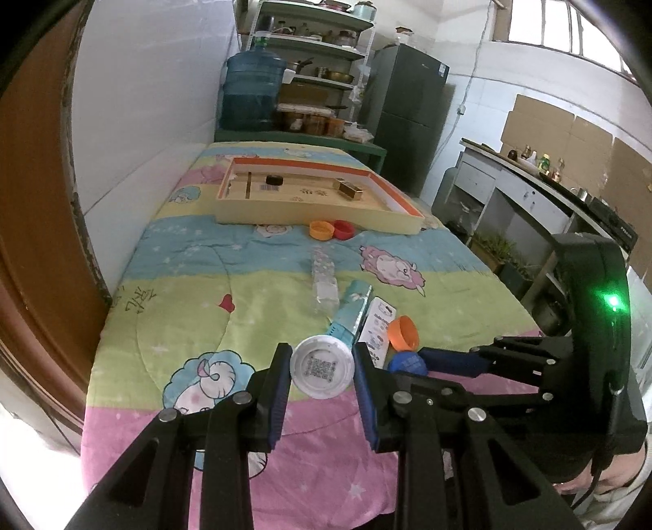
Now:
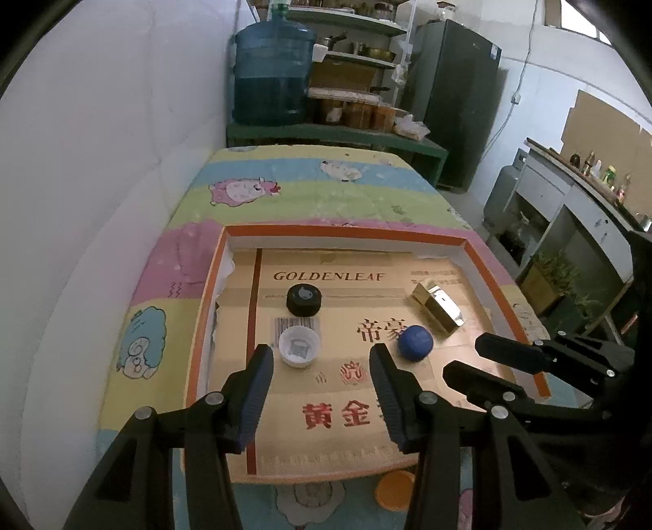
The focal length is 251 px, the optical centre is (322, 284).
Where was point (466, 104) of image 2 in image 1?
[415, 118]
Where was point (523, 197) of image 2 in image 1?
[460, 187]
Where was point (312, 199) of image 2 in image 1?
hidden
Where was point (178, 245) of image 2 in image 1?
[200, 172]
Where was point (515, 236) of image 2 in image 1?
[457, 223]
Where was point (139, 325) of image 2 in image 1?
[182, 191]
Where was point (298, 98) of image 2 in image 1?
[269, 111]
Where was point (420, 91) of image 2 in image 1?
[374, 109]
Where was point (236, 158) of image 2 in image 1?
[227, 145]
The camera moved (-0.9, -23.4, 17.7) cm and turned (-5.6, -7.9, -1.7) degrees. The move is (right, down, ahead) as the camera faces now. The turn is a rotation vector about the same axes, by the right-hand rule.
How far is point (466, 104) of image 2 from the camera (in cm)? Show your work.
Same point in image 1: (415, 118)
Lens distortion: too large to triangulate
Estimated depth ~ 133.7 cm
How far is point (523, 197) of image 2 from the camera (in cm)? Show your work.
Same point in image 1: (460, 187)
Lens distortion: too large to triangulate
Estimated depth ~ 96.6 cm
